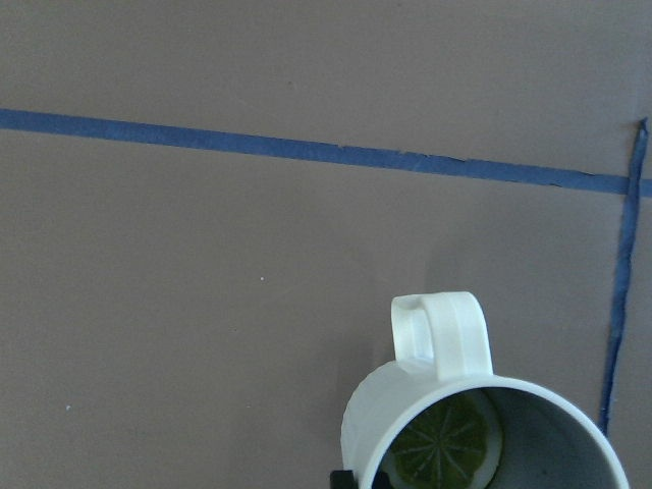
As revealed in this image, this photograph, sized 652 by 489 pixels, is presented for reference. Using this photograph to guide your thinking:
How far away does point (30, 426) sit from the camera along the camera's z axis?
244mm

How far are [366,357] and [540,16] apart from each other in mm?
209

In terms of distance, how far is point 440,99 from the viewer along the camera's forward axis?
0.26 m

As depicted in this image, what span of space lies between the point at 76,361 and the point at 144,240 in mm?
71

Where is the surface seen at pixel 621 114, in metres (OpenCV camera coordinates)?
(0.165, -0.074, 0.264)

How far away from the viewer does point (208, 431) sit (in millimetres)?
252

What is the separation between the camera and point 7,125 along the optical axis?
0.784 ft

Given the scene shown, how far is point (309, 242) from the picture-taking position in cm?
25.3

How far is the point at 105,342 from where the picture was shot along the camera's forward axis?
0.808 feet

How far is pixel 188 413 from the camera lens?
25.1cm

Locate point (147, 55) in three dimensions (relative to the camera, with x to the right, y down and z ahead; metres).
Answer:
(-0.092, -0.099, 0.244)

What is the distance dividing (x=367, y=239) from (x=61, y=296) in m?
0.16

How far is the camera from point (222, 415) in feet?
0.83

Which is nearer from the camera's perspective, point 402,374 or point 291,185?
point 402,374

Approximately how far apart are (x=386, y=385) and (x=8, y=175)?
0.21 metres

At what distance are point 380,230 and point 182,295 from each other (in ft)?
0.36

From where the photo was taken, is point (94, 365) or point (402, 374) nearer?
point (402, 374)

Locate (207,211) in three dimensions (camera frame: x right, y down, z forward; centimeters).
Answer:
(-6.2, -1.9, 24.8)

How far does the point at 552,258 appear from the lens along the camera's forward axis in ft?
0.86

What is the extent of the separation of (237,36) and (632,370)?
0.29 metres

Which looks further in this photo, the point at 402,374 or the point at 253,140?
the point at 253,140
